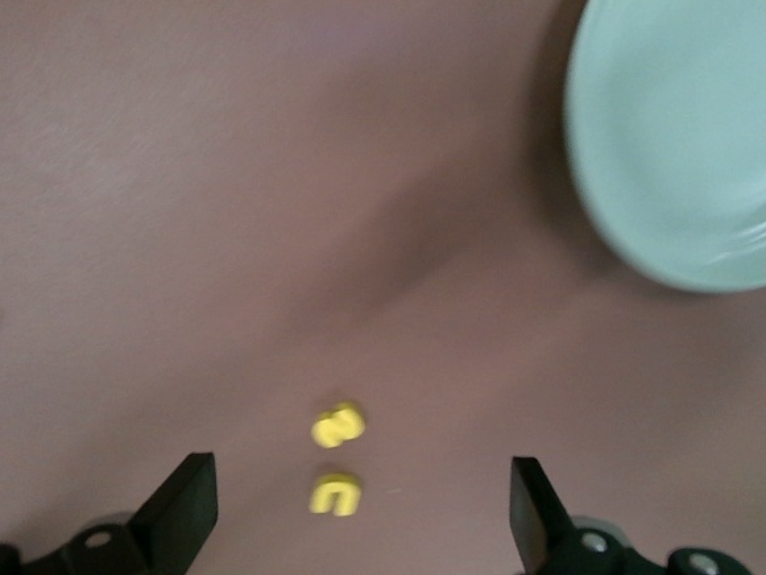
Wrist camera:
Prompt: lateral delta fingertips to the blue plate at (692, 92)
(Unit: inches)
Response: 6.0 in to the right to line up with the blue plate at (692, 92).

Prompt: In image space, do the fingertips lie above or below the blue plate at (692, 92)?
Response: The fingertips appear below the blue plate at (692, 92) in the picture.

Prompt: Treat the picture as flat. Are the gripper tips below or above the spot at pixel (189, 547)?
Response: The gripper tips appear above the spot at pixel (189, 547) in the picture.

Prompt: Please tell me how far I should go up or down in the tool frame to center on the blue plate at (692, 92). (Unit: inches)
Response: The gripper's vertical error to the blue plate at (692, 92), expressed in its own frame, is 5.5 in up.

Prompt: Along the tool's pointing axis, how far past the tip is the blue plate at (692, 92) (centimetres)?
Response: 9.4 cm in the pointing direction.

